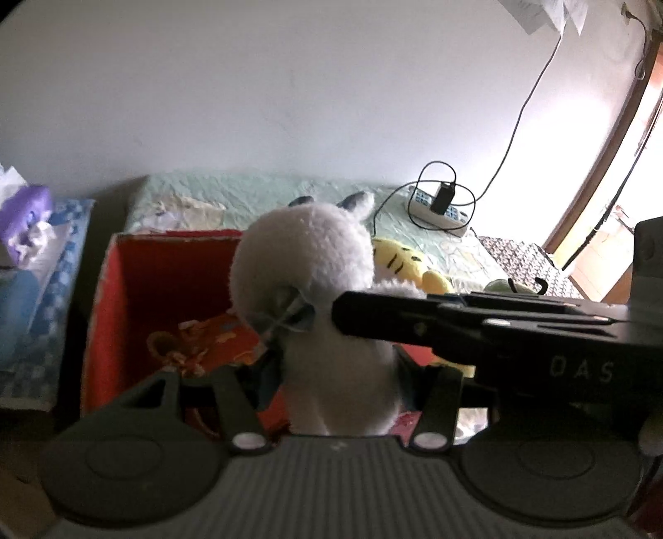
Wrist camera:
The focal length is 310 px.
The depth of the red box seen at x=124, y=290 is 24.9 centimeters.
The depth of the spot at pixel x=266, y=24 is 41.1 centimeters.
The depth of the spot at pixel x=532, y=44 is 55.5 centimeters.
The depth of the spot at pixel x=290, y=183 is 65.3 centimeters.
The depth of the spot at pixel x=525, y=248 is 118.8 centimeters.
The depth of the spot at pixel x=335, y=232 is 12.8 centimeters.
